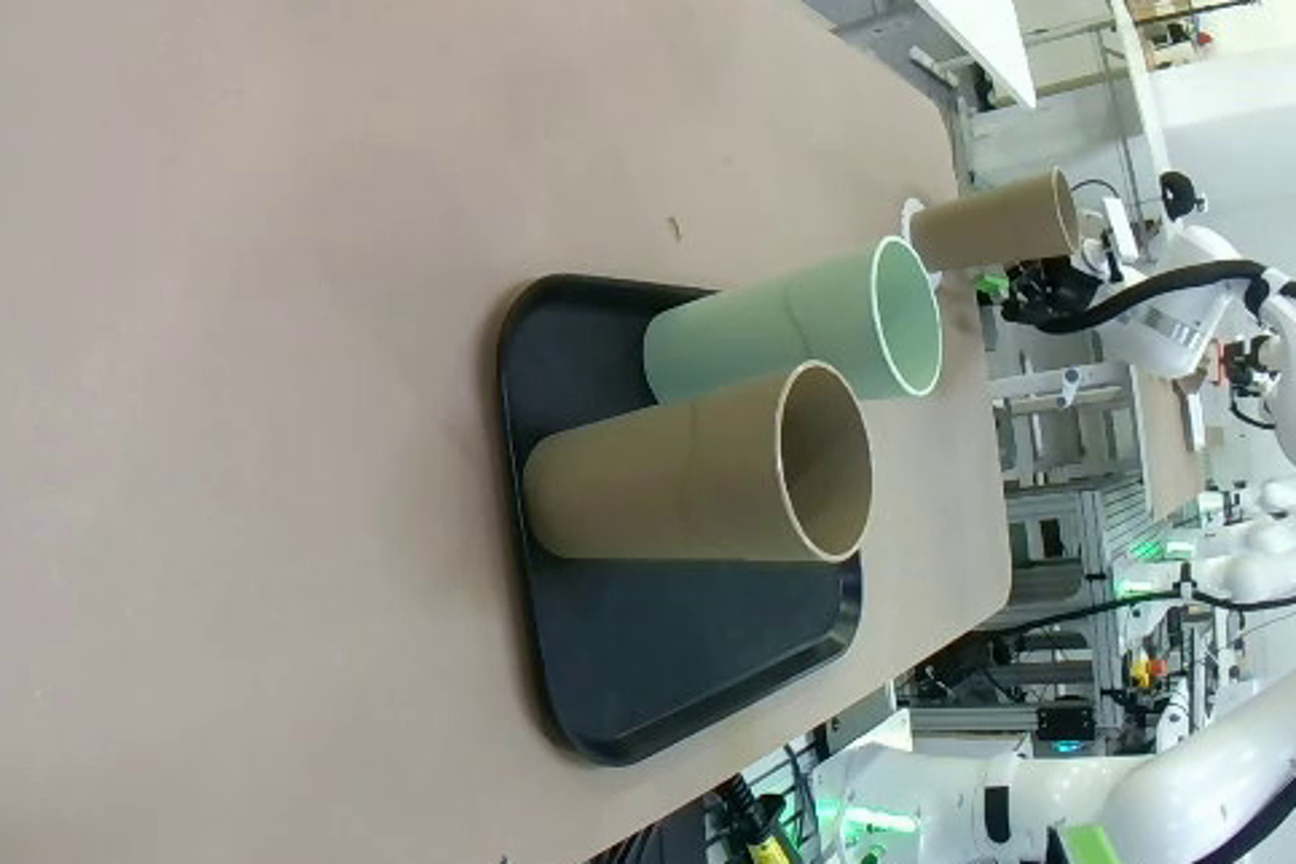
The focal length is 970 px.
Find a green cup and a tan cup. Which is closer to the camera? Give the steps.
Green cup: pixel (857, 312), depth ~ 47.7 cm
Tan cup: pixel (749, 468), depth ~ 38.7 cm
Depths: 38.7 < 47.7
Closer to the camera: tan cup
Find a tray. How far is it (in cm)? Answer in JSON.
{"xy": [648, 648], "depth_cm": 54.8}
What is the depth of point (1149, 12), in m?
3.685
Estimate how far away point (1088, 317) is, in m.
1.018
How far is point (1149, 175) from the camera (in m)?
3.432
